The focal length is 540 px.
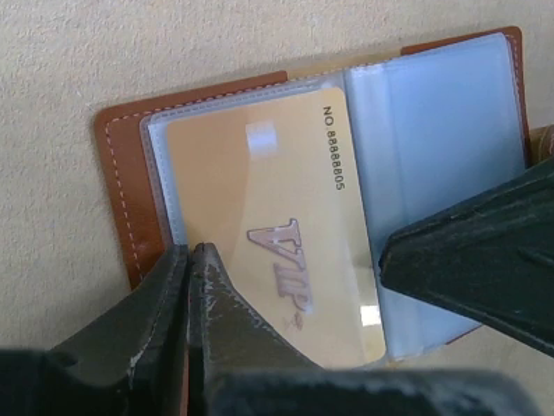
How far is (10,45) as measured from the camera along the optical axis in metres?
0.12

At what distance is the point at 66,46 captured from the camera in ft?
0.43

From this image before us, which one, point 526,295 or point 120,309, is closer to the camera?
point 120,309

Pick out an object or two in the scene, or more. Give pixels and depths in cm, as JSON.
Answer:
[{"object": "golden card", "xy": [268, 231], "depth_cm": 15.9}, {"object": "card holder", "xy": [124, 173], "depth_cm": 14.2}]

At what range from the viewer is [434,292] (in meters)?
0.16

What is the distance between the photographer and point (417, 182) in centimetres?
17.8

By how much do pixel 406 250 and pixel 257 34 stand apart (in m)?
0.08

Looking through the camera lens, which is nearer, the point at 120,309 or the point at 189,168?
the point at 120,309

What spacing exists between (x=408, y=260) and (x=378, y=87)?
5.2 cm

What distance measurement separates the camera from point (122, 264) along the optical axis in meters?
0.15

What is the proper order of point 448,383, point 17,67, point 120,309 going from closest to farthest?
point 448,383
point 120,309
point 17,67

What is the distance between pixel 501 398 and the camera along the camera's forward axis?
0.03m

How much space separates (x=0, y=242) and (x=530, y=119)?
201 mm

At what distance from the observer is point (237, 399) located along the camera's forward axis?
3.2 cm

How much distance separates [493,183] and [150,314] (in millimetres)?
141

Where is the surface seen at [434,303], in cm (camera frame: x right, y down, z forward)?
(4.4, 2.6, 15.9)

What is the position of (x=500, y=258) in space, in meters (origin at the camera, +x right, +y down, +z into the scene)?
(0.058, 0.013, 0.151)

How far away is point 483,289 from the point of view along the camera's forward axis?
0.509ft
